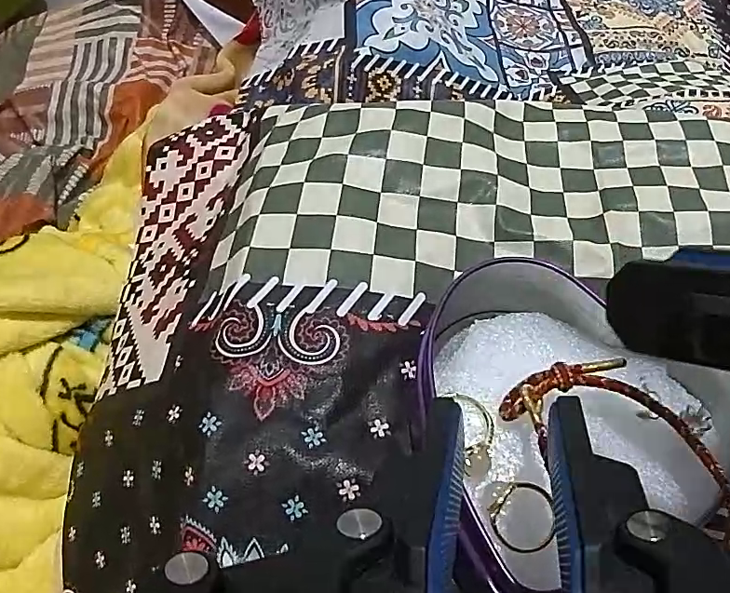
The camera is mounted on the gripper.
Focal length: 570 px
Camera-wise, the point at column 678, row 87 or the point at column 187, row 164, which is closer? The point at column 187, row 164.
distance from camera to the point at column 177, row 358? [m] 0.195 m.
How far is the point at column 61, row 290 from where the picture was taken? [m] 0.271 m.
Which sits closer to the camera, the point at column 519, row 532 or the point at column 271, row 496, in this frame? The point at column 519, row 532.
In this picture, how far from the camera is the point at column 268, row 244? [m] 0.202 m.
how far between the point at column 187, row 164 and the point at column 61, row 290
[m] 0.094 m.
